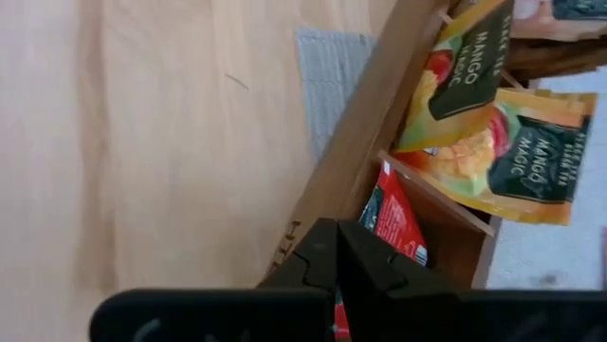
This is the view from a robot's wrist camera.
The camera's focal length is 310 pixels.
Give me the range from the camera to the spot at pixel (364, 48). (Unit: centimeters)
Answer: Approx. 17.7 centimeters.
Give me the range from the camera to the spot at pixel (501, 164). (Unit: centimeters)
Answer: Approx. 14.4 centimeters.
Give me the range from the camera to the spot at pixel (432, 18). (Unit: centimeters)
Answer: Approx. 16.1 centimeters.
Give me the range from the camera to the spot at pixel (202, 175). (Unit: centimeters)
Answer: Approx. 13.3 centimeters.
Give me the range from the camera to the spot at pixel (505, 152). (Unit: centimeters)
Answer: Approx. 14.5 centimeters.
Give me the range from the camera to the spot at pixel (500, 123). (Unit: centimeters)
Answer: Approx. 14.8 centimeters.
